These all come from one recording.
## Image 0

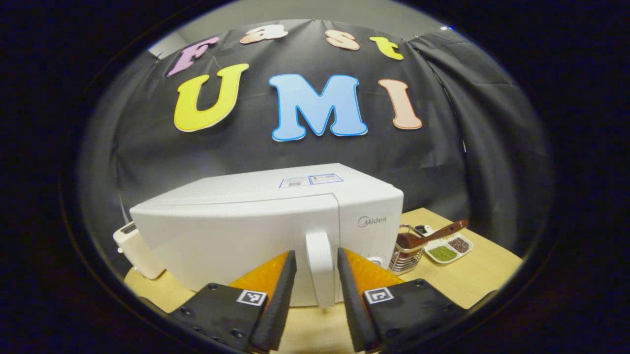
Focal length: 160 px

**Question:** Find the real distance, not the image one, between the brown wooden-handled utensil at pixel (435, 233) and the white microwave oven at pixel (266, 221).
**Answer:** 28.7 cm

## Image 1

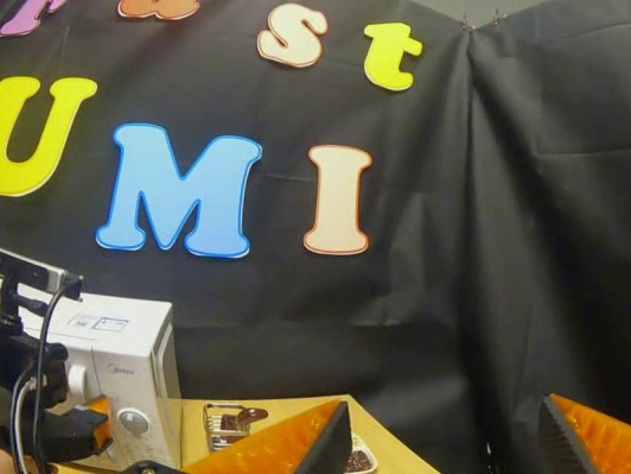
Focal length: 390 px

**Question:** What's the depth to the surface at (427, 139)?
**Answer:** 102.4 cm

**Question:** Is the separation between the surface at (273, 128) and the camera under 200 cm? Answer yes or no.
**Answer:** yes

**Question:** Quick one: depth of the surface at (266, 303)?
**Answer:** 86.8 cm

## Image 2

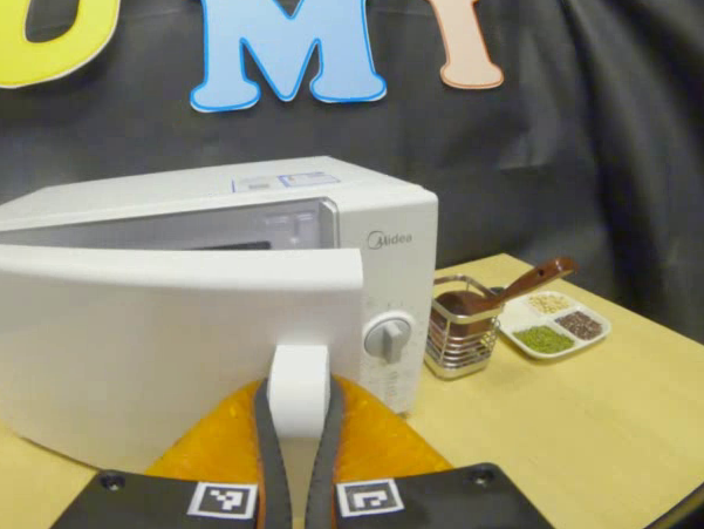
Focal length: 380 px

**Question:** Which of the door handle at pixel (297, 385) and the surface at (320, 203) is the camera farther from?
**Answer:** the surface at (320, 203)

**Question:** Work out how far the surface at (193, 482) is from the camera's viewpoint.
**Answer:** 7.3 cm

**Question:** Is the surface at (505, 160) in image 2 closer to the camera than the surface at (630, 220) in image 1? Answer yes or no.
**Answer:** no

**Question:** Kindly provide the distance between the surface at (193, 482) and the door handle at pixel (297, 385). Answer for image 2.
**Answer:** 5.8 cm

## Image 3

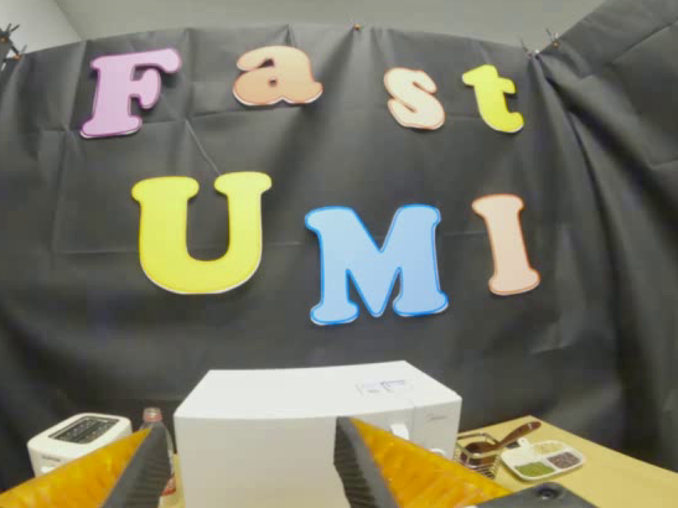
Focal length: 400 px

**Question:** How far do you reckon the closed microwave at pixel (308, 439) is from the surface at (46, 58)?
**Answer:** 145.8 cm

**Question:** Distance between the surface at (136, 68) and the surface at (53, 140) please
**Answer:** 37.6 cm

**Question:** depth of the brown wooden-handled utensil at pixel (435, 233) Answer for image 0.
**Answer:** 21.3 cm

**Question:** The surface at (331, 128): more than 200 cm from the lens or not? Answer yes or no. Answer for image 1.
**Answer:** no

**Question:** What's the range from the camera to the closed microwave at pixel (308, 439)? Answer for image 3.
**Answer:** 52.0 cm

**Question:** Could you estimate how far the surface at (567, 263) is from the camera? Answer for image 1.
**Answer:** 71.1 cm

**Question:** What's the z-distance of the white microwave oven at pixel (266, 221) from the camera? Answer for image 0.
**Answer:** 13.9 cm

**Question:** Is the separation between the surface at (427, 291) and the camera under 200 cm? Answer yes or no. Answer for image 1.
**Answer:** yes

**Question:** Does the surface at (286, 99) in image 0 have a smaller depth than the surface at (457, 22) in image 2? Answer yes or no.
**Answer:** yes

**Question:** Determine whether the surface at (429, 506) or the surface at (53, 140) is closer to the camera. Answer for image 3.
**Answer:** the surface at (429, 506)

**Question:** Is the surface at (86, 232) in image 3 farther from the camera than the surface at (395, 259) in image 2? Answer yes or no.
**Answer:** yes

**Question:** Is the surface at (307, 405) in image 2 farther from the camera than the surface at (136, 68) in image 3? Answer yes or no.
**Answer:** no

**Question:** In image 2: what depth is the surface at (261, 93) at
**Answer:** 55.5 cm

